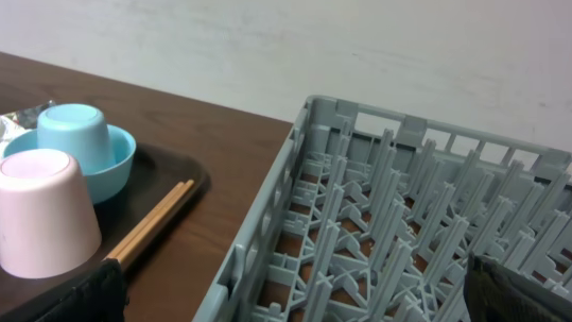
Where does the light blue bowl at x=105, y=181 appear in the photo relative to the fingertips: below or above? Above
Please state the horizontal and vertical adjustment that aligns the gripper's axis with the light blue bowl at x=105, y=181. Left 18.1 centimetres, then down 8.6 centimetres
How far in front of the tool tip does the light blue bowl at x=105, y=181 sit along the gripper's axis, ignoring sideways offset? Around 22.6 centimetres
